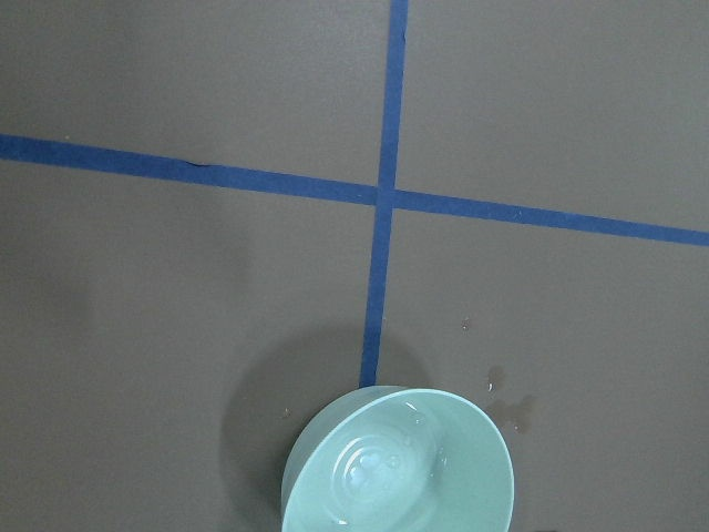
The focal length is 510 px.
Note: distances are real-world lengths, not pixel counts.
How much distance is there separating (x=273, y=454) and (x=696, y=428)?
308mm

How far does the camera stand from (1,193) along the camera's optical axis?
0.682 ft

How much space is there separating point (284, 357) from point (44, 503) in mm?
120

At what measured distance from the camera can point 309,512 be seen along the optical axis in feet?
0.849

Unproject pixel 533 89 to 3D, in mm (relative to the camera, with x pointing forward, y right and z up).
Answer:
(296, 103, 103)

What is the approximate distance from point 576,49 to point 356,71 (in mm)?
143

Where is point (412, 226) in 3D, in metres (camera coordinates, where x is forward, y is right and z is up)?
(0.275, 0.031, 0.022)

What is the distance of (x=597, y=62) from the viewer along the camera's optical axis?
31.1 centimetres

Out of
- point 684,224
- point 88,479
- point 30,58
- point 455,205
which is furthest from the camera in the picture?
point 684,224

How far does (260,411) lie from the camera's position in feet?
0.833

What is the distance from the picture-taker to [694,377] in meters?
0.363

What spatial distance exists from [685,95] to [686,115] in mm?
13

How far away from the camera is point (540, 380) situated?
1.031 ft

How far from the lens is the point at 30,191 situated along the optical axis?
0.211 m

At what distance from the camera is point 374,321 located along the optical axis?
27.2 centimetres

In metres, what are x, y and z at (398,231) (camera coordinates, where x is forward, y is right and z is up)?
(0.273, 0.023, 0.020)

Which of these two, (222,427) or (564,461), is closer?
(222,427)

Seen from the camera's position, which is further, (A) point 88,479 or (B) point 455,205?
(B) point 455,205

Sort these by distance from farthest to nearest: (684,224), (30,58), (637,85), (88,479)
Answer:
(684,224)
(637,85)
(88,479)
(30,58)

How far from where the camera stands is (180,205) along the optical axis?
0.233 metres

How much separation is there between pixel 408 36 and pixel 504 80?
6.2 cm

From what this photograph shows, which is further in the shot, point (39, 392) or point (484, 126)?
point (484, 126)

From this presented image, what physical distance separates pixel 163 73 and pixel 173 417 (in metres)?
0.155
